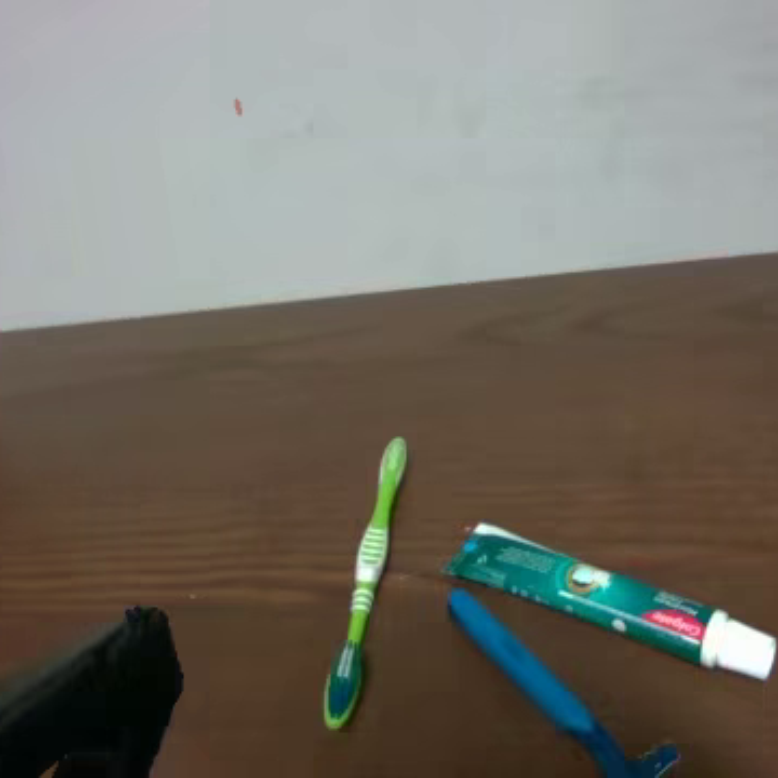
(1) What's the minimum gripper opening that fits around the teal toothpaste tube? Round it.
Solution: That'd be about 2 centimeters.
(2) how long is the teal toothpaste tube actually, not in the image
Round it.
Solution: I make the teal toothpaste tube about 14 centimeters.
